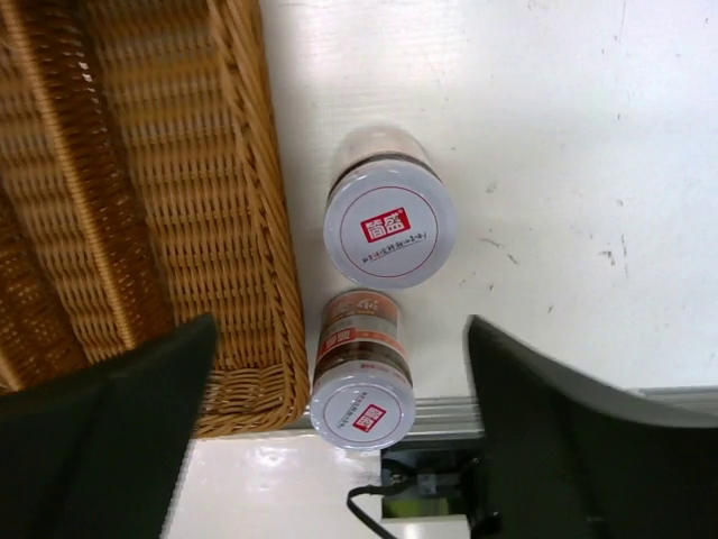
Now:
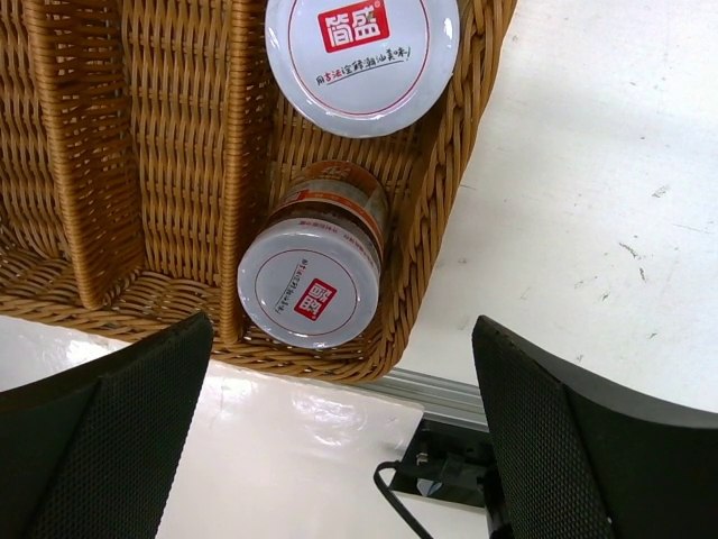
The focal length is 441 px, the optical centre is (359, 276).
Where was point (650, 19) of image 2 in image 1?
[410, 61]
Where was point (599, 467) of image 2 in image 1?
on the gripper
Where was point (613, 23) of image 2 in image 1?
[383, 71]
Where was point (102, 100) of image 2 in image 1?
[2, 249]
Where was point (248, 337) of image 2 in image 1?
hidden
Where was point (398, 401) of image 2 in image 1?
hidden
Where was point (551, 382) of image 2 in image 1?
on the gripper
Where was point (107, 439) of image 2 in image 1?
on the gripper
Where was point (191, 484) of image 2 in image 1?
out of view
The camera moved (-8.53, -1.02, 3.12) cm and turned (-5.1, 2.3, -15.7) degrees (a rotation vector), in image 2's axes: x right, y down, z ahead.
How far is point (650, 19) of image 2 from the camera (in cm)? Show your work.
In image 1: (410, 61)
Lens distortion: small
Corrected for the turn = (410, 61) rotated by (5.1, -2.3, 15.7) degrees = (458, 33)
Shift in x = 458 - 650 = -192 px
Pixels from centre = 458 - 359 = 99 px
Depth = (focal length × move right - pixels from centre × move ahead) / shift = (441 × (-8.53) - 99 × 3.12) / (-192) = (-3761.73 - 308.88) / (-192) = -4070.61 / (-192) = 21.2 cm
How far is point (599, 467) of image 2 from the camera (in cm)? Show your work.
In image 1: it moves with the camera, so can't triangulate
Estimated depth ≈ 6.9 cm
